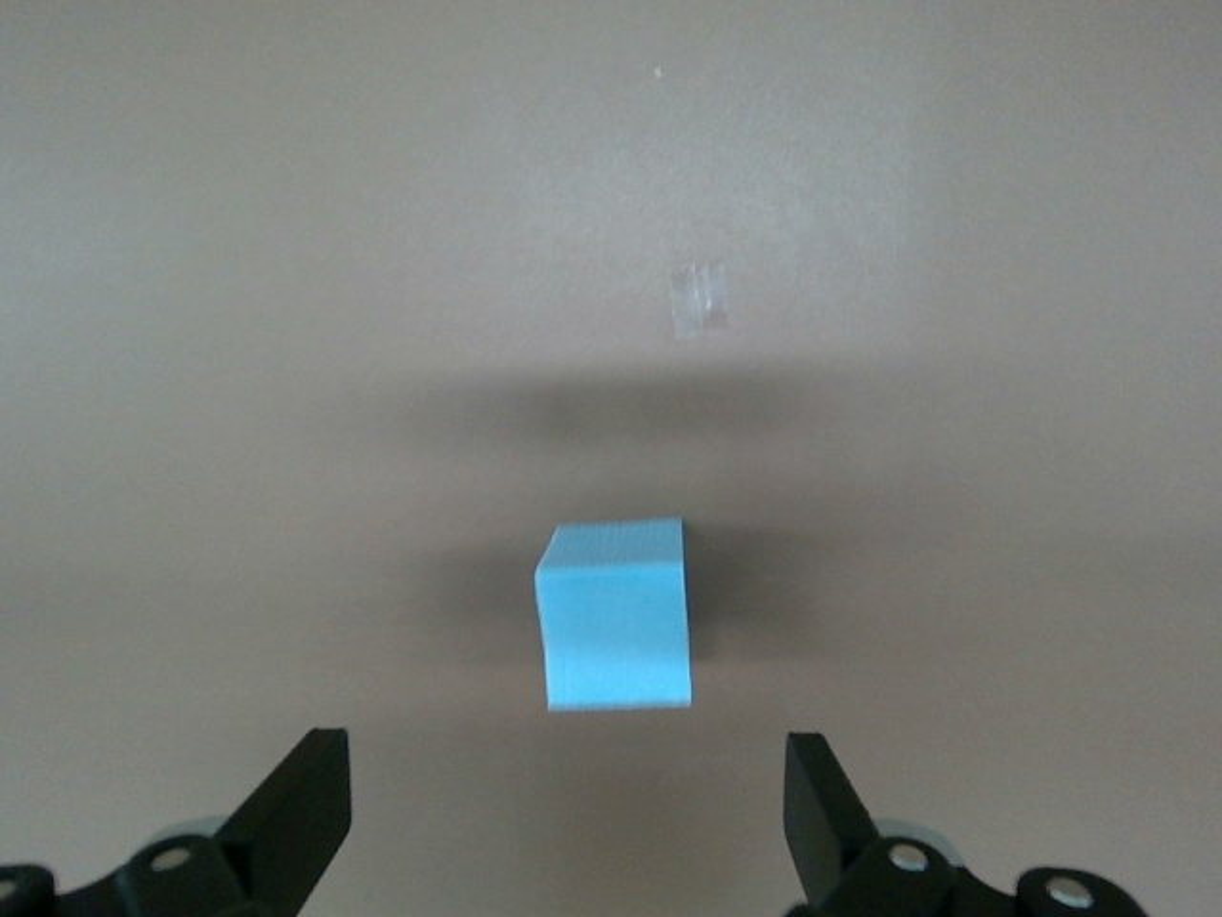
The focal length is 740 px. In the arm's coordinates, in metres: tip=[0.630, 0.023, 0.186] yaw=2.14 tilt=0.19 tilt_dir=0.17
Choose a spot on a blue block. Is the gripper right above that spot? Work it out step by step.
Blue block: pixel (608, 577)
Spot straight below the gripper: (624, 494)
Error right in the picture ≈ -0.002 m
Error up in the picture ≈ -0.015 m
Picture right, in the arm's axes = (cos(yaw), sin(yaw)) = (cos(2.14), sin(2.14)) = (-0.539, 0.842)
Picture up, in the arm's axes = (-sin(yaw), cos(yaw)) = (-0.842, -0.539)
Move = error right × picture right + error up × picture up = -0.002 × (-0.539, 0.842) + (-0.015) × (-0.842, -0.539) = (0.014, 0.006) m
New position = tip + move = (0.630, 0.023) + (0.014, 0.006) = (0.644, 0.029) m
Length of the move = √(0.014² + 0.006²) = 0.015 m
Lined up (within 0.02 m)? 0.015 < 0.02, so yes
